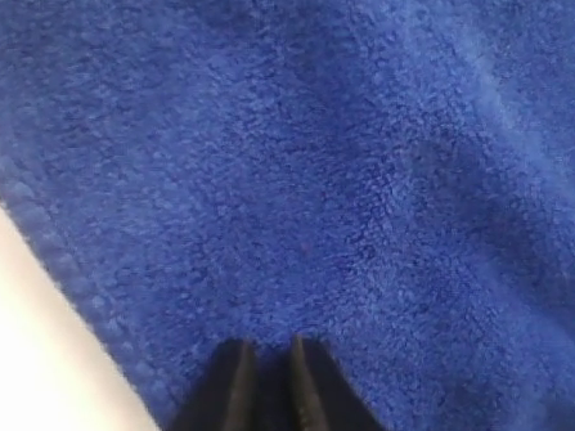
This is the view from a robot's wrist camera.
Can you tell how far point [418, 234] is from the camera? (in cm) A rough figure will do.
Point [418, 234] sits 13 centimetres from the camera.
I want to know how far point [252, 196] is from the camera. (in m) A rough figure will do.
Relative to the camera, point [252, 196] sits at a depth of 0.11 metres.
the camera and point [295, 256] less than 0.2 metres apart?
Yes.
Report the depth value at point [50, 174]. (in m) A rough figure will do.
In camera coordinates, point [50, 174] has a depth of 0.10 metres.
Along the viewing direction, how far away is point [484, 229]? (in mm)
From the lens, point [484, 229] is about 130 millimetres away.
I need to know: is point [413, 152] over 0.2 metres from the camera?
No.
